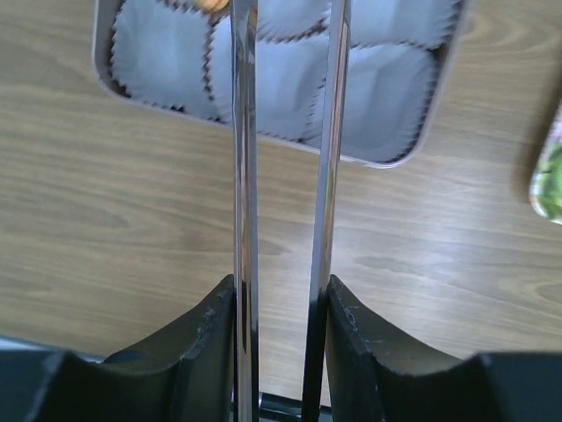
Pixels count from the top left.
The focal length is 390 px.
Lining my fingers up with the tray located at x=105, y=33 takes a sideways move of 10 centimeters left.
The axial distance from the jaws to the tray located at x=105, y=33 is 14 centimeters.
